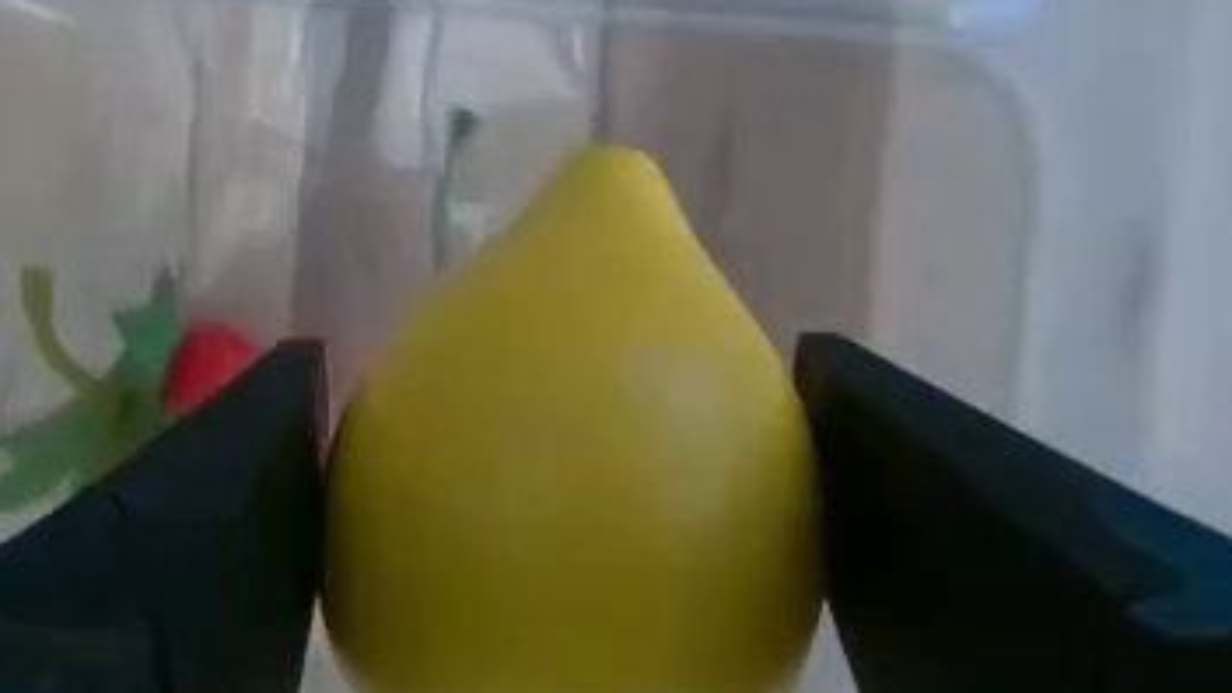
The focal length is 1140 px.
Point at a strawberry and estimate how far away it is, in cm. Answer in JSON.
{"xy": [208, 351], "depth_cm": 17.5}
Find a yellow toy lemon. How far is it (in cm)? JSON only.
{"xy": [572, 467], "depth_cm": 8.1}
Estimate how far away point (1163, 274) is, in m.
0.166
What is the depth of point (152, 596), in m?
0.062
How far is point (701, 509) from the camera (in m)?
0.081
